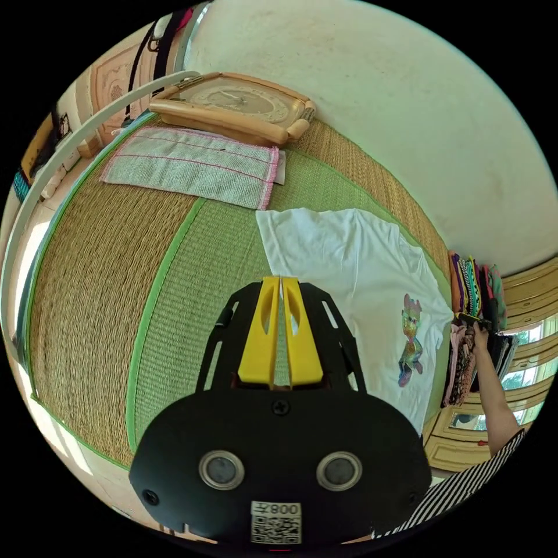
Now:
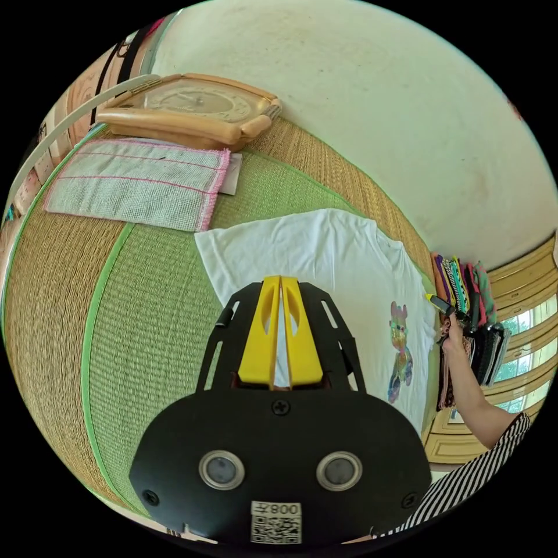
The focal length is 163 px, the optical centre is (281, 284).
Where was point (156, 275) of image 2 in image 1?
[226, 238]
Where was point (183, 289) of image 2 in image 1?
[247, 251]
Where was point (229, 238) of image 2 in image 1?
[281, 219]
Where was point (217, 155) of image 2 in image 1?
[268, 151]
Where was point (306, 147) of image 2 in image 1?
[336, 146]
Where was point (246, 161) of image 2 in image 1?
[289, 157]
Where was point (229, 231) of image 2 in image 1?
[282, 214]
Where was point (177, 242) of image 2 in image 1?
[242, 215]
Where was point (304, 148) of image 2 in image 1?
[334, 147]
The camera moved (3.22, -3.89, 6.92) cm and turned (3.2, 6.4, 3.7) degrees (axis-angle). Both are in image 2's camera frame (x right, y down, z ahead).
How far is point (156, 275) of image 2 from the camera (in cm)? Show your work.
Match in image 1: (226, 238)
Lens distortion: too large to triangulate
Depth ≈ 15.6 cm
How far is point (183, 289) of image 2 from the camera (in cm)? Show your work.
Match in image 1: (247, 251)
Lens distortion: too large to triangulate
Depth ≈ 16.9 cm
